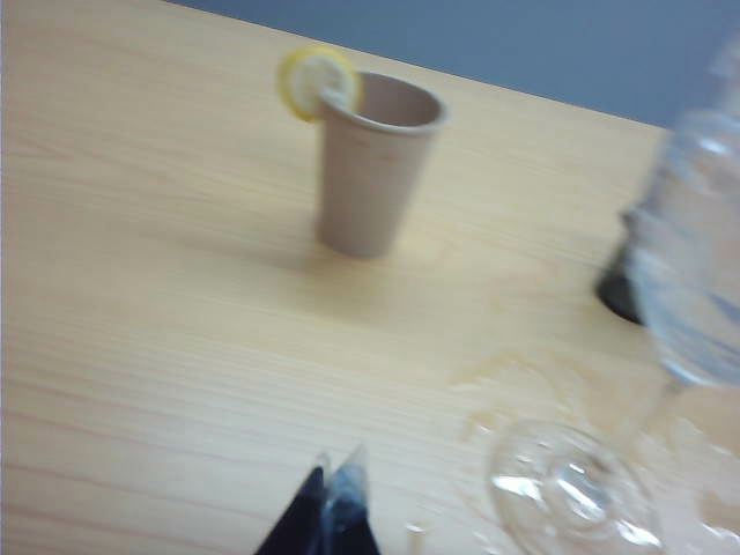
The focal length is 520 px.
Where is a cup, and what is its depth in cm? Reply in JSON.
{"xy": [376, 147], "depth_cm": 27.1}
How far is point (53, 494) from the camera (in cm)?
18.6
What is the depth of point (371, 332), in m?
0.281
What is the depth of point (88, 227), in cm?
29.7
